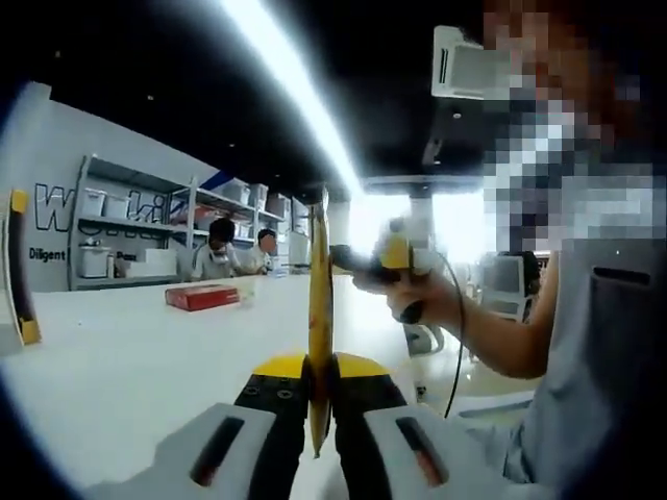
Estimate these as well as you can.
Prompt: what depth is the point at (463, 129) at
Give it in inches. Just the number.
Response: 93.2

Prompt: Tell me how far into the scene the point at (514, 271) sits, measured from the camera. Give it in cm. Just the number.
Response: 114.8

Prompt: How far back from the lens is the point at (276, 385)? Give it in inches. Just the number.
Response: 3.0

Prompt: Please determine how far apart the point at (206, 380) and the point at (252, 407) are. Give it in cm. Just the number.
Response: 23.0

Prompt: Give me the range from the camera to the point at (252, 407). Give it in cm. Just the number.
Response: 6.0

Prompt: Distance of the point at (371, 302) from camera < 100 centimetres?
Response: yes

